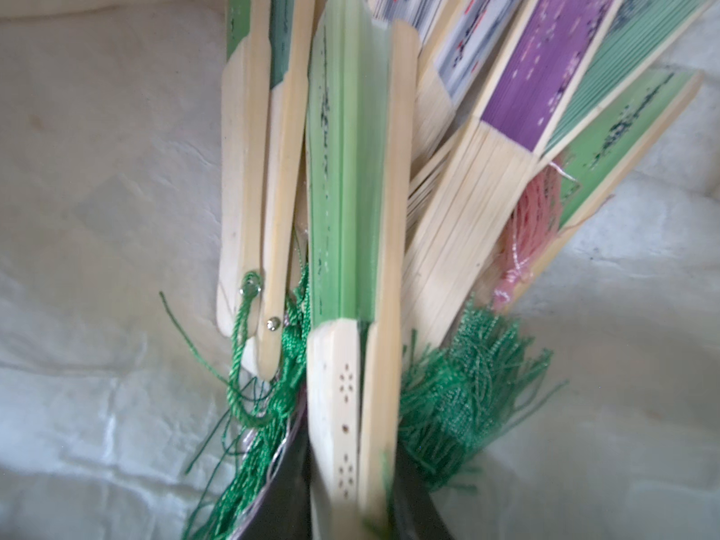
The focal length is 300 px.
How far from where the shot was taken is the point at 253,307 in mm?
101

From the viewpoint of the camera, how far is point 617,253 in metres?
0.152

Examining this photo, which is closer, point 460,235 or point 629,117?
point 460,235

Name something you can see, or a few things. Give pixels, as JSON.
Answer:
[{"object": "green fan", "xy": [350, 210]}]

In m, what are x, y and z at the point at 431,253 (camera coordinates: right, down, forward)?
(0.024, -0.005, 0.103)

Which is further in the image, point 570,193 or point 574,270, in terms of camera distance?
point 574,270

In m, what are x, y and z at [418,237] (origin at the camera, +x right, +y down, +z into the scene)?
(0.019, -0.010, 0.102)

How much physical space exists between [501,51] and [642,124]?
0.078 metres

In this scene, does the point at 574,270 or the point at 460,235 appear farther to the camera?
the point at 574,270

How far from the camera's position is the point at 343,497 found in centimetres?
6.7

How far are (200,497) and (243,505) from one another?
3.5 centimetres

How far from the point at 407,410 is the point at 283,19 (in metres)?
0.133

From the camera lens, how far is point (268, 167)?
105mm

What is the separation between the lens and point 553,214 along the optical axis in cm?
12.2

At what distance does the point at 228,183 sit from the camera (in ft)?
0.387

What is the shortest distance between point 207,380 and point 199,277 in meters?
0.041

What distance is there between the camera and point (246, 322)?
100 millimetres

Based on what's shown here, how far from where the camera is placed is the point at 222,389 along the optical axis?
0.398 ft
